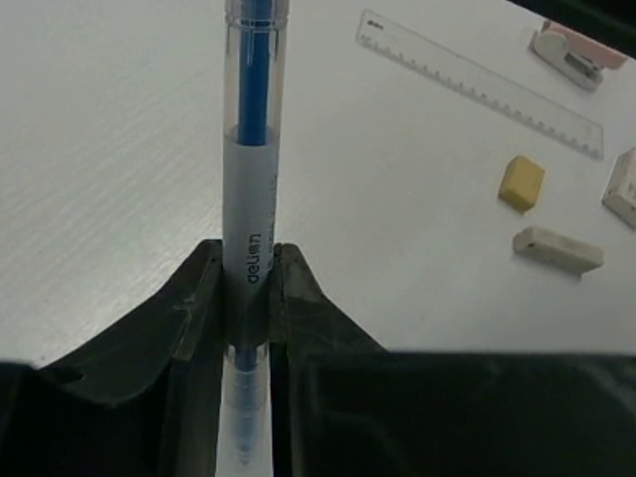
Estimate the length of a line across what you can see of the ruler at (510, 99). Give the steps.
Physical span ~ 20.9 cm
Edges: (359, 24), (603, 145)
Span in the image = sqrt((603 - 359)**2 + (145 - 24)**2) = 272 px
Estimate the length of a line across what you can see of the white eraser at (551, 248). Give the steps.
Physical span ~ 5.6 cm
Edges: (516, 237), (600, 265)
Span in the image = sqrt((600 - 516)**2 + (265 - 237)**2) = 89 px
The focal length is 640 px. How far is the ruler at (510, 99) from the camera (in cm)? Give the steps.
Distance from the camera = focal length * physical span / span in the image = 640 * 20.9 / 272 = 49.2 cm
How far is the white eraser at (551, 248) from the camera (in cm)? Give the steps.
Distance from the camera = focal length * physical span / span in the image = 640 * 5.6 / 89 = 40.3 cm
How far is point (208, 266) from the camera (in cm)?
12.6
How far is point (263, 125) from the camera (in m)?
0.11
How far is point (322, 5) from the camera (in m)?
0.45
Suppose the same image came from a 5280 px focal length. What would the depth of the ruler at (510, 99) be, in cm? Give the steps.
Distance from the camera = focal length * physical span / span in the image = 5280 * 20.9 / 272 = 405.7 cm
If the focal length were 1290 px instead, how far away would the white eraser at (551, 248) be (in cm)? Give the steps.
Distance from the camera = focal length * physical span / span in the image = 1290 * 5.6 / 89 = 81.2 cm
